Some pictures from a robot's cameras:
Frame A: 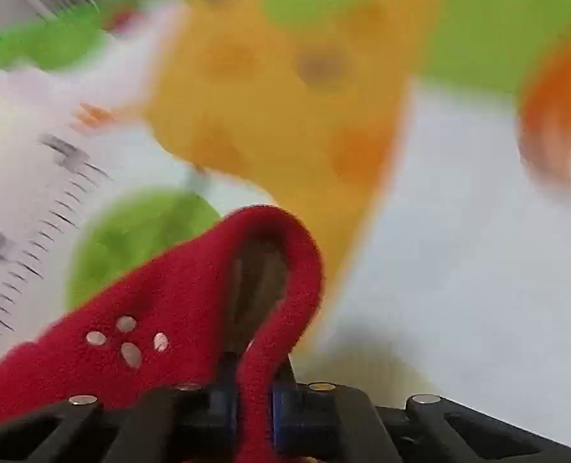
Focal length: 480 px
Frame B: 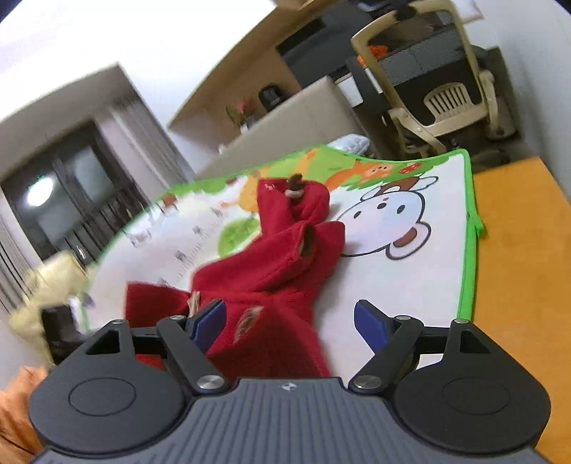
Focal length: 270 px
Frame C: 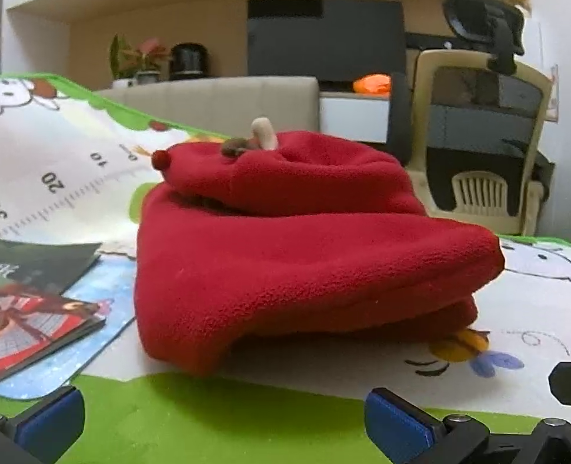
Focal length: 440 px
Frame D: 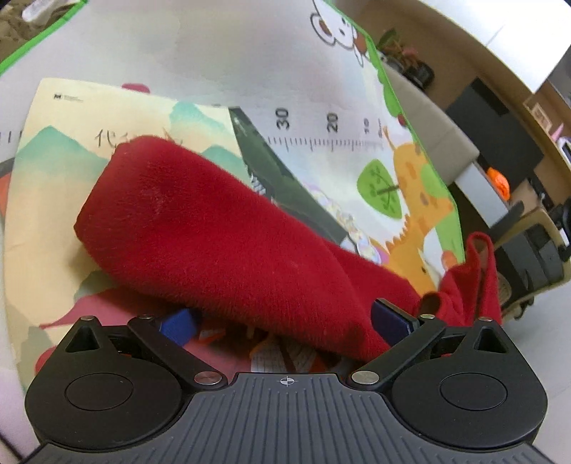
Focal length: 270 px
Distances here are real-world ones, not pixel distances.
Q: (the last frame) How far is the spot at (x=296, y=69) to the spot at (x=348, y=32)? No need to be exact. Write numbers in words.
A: twenty-two centimetres
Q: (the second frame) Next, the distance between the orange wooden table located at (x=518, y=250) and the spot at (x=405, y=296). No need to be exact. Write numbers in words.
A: twelve centimetres
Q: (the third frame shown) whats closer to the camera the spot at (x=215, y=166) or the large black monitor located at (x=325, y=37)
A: the spot at (x=215, y=166)
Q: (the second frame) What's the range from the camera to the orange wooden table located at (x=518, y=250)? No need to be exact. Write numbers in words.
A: eighteen centimetres
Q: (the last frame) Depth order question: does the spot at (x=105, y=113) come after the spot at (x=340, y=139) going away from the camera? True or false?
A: false
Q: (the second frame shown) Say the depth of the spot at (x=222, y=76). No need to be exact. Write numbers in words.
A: one hundred seventy-four centimetres
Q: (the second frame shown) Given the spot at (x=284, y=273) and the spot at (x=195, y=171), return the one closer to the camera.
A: the spot at (x=284, y=273)
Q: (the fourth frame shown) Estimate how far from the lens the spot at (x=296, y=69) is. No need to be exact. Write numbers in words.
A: thirty-three centimetres
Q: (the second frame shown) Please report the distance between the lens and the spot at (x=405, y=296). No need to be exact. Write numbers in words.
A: twenty-three centimetres
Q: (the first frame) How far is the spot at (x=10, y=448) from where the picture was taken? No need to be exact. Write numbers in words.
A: seven centimetres
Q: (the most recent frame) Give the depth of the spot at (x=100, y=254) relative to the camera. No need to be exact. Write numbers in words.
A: ten centimetres
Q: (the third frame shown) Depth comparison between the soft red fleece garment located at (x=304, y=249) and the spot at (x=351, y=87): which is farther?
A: the spot at (x=351, y=87)
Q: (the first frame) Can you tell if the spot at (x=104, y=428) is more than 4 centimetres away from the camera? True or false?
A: true
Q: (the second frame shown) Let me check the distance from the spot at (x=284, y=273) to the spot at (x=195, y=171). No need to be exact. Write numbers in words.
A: two hundred twenty centimetres
